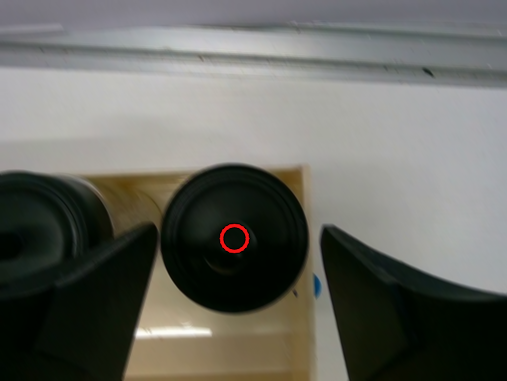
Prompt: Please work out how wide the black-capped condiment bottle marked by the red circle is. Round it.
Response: roughly 6 centimetres

